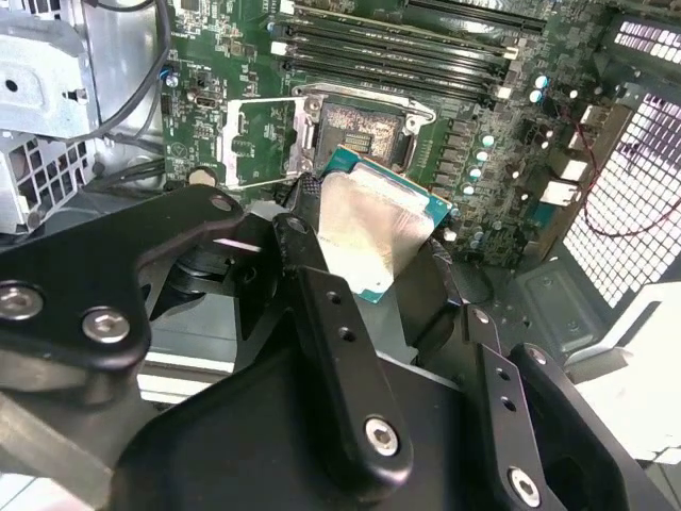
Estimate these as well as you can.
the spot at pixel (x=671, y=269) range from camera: 8.2in
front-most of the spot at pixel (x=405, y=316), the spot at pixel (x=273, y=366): The spot at pixel (x=273, y=366)
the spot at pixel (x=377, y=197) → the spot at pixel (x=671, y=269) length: 6.7in
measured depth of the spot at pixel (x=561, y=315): 10.9in
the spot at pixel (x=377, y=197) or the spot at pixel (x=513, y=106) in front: The spot at pixel (x=377, y=197)
